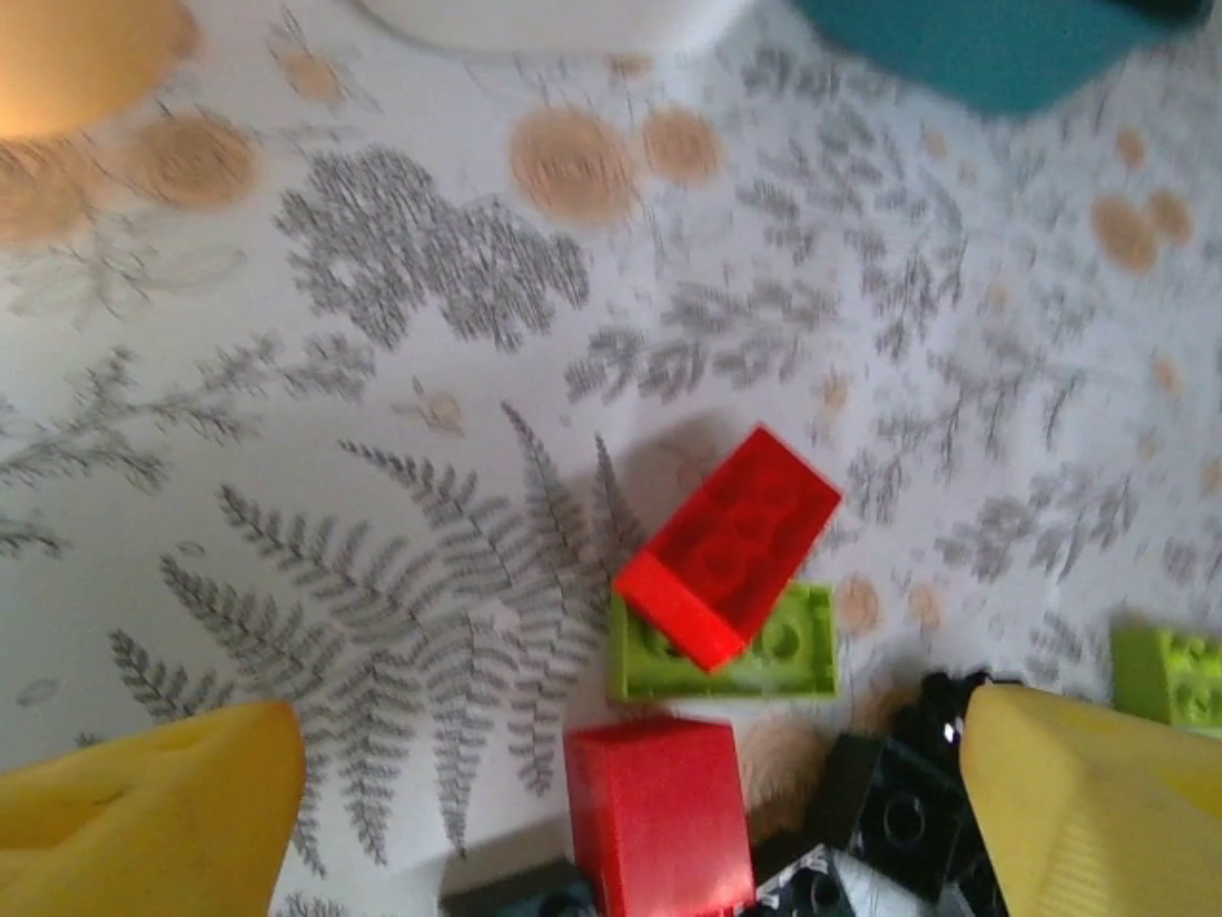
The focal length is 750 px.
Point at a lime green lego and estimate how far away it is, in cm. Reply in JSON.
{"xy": [787, 660], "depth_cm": 20.1}
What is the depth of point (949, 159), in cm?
30.1
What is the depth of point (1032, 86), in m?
0.29
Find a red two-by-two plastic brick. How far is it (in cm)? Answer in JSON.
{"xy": [711, 574], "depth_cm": 17.3}
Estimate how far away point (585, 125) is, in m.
0.24
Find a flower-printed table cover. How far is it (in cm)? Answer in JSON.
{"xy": [388, 325], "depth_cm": 19.8}
